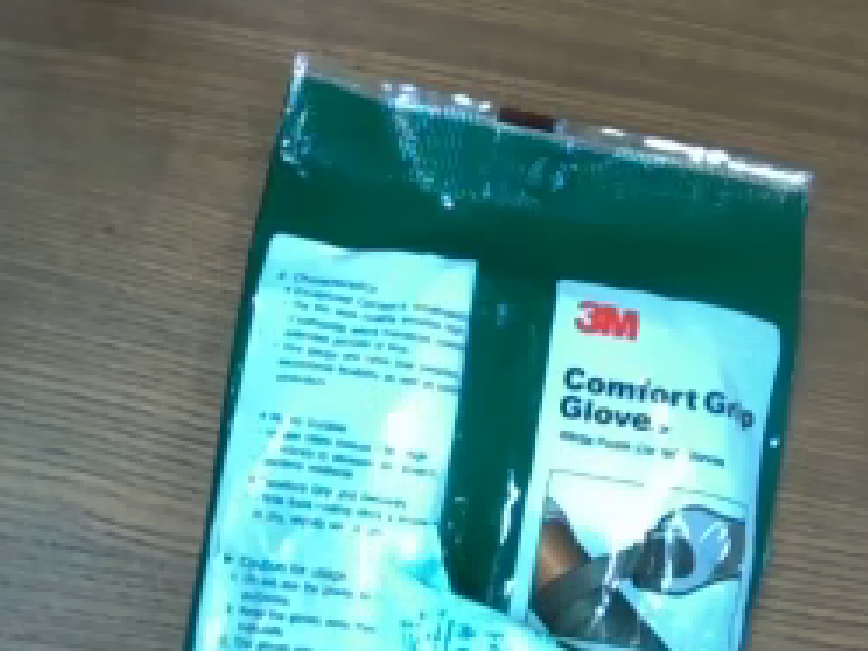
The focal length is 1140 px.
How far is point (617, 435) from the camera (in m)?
0.271
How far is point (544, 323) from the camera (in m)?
0.274
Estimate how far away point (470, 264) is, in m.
0.276
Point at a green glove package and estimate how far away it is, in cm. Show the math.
Location: (498, 463)
Edge pixels: (210, 528), (742, 618)
Apparent size = √((742 - 210)² + (618 - 528)²) = 540 px
Physical size ≈ 12.5 cm
Distance from the camera = focal length × physical size / apparent size = 1140 × 12.5 / 540 = 26.4 cm
